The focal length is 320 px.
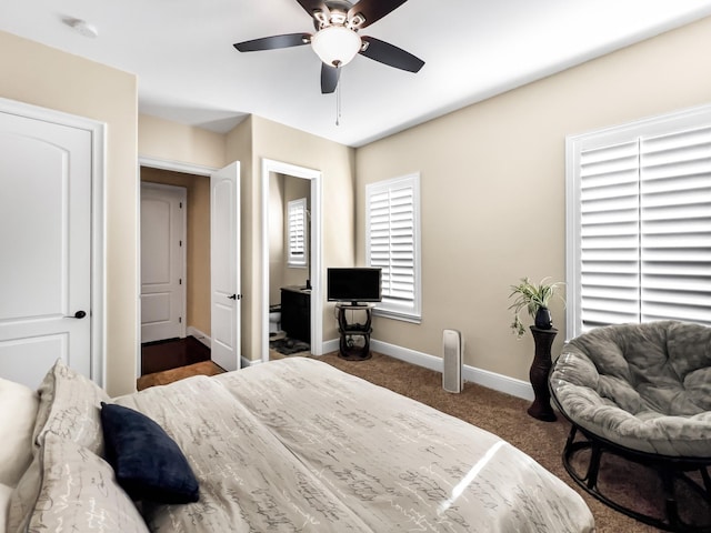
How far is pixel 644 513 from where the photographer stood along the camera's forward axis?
166 cm

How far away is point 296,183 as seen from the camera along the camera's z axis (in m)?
5.61

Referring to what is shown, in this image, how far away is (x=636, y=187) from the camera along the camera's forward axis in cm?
234

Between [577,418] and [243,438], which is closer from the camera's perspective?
[243,438]

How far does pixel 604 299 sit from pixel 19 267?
4248mm

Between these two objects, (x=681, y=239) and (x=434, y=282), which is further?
(x=434, y=282)

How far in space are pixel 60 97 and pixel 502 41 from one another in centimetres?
325

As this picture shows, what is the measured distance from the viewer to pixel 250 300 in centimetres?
366

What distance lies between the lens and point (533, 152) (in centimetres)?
288

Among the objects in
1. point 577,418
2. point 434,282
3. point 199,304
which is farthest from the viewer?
point 199,304

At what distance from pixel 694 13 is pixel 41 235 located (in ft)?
15.0

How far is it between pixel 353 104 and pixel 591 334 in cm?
289

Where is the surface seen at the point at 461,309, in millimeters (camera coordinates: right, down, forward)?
(1129, 455, 3443)

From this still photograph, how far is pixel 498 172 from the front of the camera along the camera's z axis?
3.12m

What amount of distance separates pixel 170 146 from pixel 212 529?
382 cm

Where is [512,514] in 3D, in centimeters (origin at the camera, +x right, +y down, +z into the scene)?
(46, 73, 95)

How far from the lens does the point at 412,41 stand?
2301 mm

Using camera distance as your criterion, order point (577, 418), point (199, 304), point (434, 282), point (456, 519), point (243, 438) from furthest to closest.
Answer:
1. point (199, 304)
2. point (434, 282)
3. point (577, 418)
4. point (243, 438)
5. point (456, 519)

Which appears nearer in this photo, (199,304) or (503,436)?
(503,436)

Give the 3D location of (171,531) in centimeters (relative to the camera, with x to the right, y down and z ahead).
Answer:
(-49, 70, 86)

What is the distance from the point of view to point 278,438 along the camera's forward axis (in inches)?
52.2

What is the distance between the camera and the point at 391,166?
4160mm

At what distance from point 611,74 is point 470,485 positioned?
3017mm
